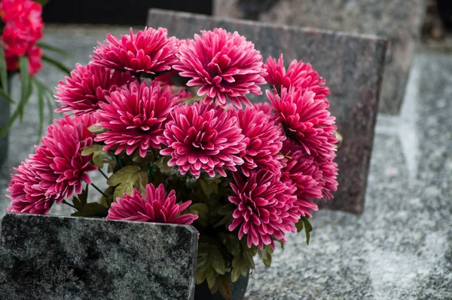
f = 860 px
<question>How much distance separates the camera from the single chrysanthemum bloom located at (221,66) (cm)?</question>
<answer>approx. 108.7 centimeters</answer>
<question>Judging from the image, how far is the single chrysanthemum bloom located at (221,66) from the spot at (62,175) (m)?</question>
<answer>approx. 0.248 meters</answer>
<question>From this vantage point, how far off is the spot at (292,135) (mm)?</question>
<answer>approx. 1152 millimeters</answer>
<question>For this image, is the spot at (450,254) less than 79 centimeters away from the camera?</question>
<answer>no</answer>
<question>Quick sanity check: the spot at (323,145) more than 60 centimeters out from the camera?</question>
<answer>yes</answer>
